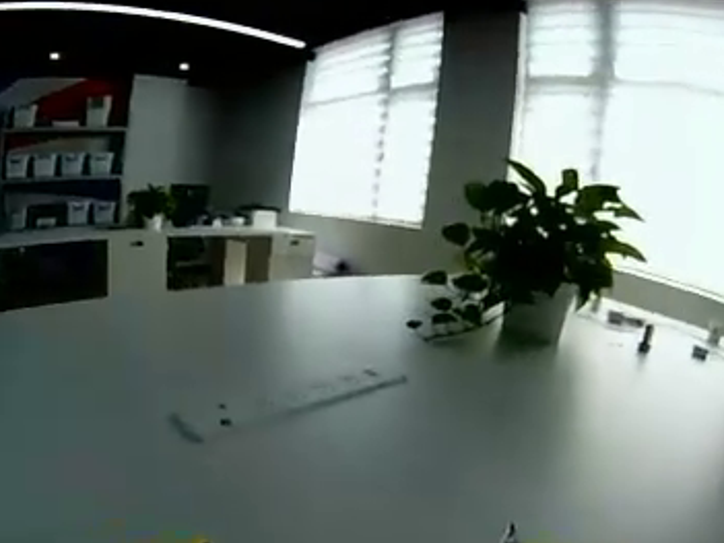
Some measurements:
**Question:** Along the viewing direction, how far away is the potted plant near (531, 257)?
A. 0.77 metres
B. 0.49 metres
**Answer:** A. 0.77 metres

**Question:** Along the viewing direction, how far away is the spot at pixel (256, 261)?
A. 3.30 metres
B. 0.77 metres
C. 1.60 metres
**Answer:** A. 3.30 metres

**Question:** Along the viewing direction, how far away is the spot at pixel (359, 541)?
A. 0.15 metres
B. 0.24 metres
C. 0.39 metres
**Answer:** B. 0.24 metres

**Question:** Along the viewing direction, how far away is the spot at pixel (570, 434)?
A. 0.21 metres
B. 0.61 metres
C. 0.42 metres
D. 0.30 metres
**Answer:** C. 0.42 metres

